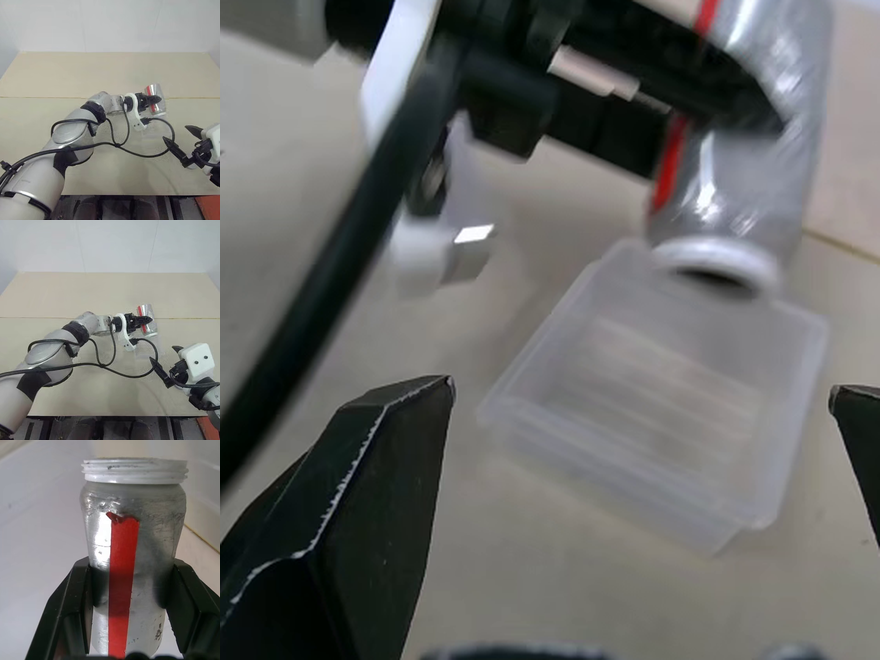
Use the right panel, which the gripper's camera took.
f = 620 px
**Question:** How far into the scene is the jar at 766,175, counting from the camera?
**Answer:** The depth is 0.173 m.

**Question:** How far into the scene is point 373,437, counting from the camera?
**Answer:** The depth is 0.073 m.

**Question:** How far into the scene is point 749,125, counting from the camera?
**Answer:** The depth is 0.177 m.

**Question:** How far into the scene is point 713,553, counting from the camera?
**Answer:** The depth is 0.200 m.

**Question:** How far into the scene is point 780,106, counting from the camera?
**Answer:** The depth is 0.177 m.

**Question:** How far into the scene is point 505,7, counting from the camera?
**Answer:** The depth is 0.148 m.

